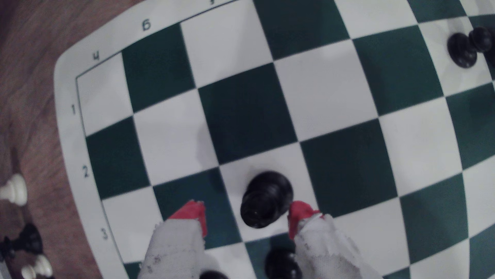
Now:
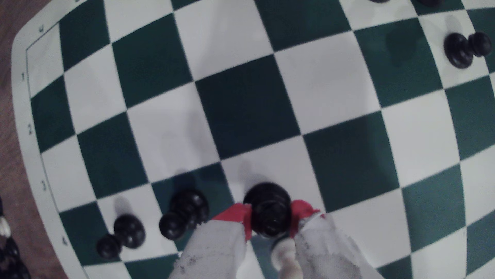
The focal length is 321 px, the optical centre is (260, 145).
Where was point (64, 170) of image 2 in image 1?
[134, 221]
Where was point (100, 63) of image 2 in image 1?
[182, 110]
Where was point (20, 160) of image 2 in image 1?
[70, 202]
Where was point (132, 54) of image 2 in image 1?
[225, 105]
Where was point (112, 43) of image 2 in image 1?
[198, 89]
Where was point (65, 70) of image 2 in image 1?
[134, 111]
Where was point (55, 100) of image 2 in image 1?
[122, 144]
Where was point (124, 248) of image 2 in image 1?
out of view
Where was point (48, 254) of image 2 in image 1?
out of view
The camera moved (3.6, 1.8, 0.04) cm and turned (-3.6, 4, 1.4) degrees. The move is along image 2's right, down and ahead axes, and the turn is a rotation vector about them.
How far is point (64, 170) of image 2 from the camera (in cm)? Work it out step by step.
In image 1: (134, 221)
Lens distortion: too large to triangulate
Depth by eye ≈ 14.8 cm
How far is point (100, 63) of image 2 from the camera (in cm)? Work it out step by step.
In image 1: (182, 110)
Lens distortion: too large to triangulate
Depth by eye ≈ 14.0 cm
